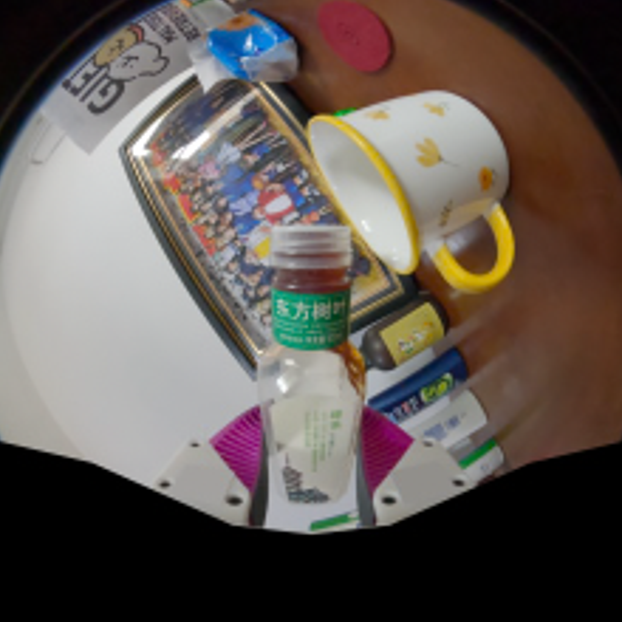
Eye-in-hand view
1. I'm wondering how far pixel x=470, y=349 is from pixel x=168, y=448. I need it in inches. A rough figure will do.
~33 inches
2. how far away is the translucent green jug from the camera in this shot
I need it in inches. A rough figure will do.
not in view
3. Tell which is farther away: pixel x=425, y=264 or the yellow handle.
pixel x=425, y=264
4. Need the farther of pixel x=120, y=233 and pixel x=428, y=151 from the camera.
pixel x=120, y=233
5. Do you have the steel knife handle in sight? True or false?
false
